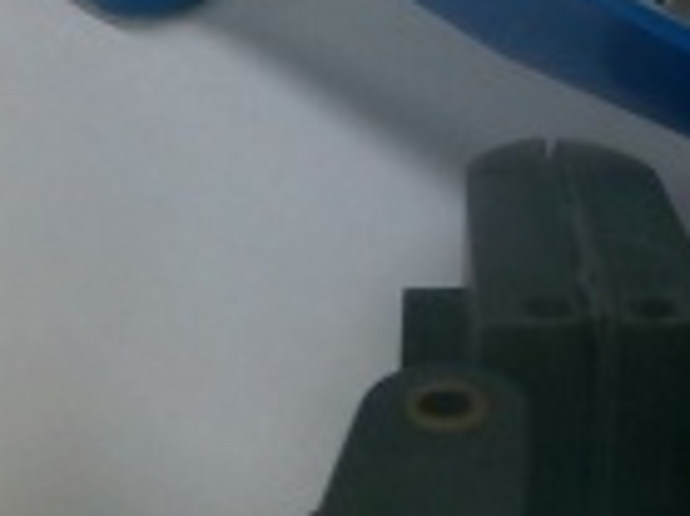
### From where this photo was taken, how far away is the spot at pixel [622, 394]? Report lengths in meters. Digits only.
0.073

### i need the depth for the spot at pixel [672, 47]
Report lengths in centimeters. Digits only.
8.9

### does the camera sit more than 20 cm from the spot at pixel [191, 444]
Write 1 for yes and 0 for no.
0

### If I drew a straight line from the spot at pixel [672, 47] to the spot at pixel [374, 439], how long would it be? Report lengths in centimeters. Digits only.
4.5

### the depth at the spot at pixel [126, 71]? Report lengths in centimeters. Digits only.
13.5

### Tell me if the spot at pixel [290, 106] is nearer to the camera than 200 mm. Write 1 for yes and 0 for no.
1

